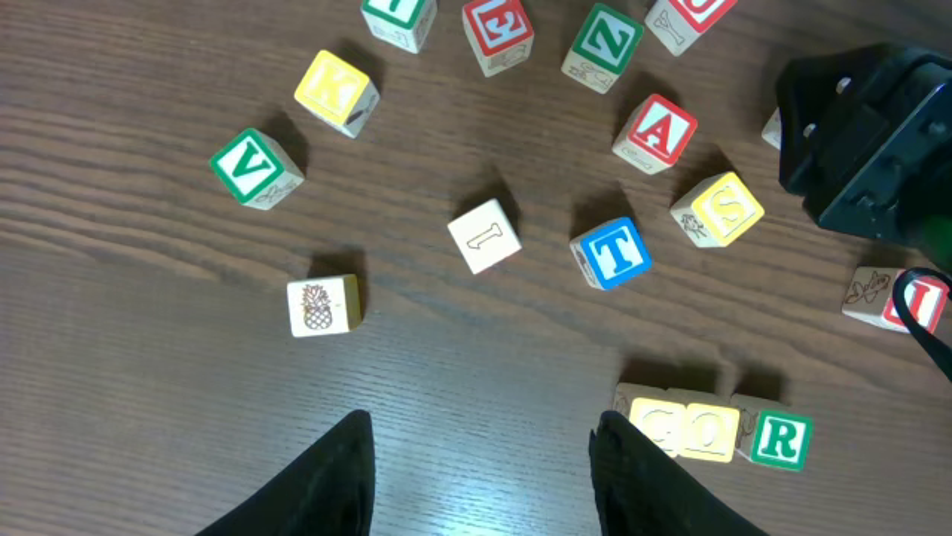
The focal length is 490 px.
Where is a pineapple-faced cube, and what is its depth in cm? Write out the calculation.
Location: (322, 298)
Endpoints: (321, 279), (327, 334)
Size in pixels = sqrt((327 - 321)**2 + (334 - 279)**2) = 55 px
Physical size ~ 2.9 cm
Depth = focal length * physical size / size in pixels = 490 * 2.9 / 55 = 25.8 cm
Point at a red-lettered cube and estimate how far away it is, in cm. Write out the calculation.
Location: (659, 128)
Endpoints: (630, 120), (681, 152)
Size in pixels = sqrt((681 - 630)**2 + (152 - 120)**2) = 60 px
Physical size ~ 3.2 cm
Depth = focal length * physical size / size in pixels = 490 * 3.2 / 60 = 26.1 cm
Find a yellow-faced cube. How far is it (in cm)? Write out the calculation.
Location: (719, 210)
Endpoints: (696, 186), (737, 237)
Size in pixels = sqrt((737 - 696)**2 + (237 - 186)**2) = 65 px
Physical size ~ 3.5 cm
Depth = focal length * physical size / size in pixels = 490 * 3.5 / 65 = 26.4 cm
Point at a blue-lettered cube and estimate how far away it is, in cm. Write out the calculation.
Location: (610, 250)
Endpoints: (598, 227), (625, 281)
Size in pixels = sqrt((625 - 598)**2 + (281 - 227)**2) = 60 px
Physical size ~ 3.2 cm
Depth = focal length * physical size / size in pixels = 490 * 3.2 / 60 = 26.1 cm
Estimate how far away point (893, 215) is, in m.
0.196
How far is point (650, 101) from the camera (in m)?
0.255
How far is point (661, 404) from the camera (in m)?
0.260
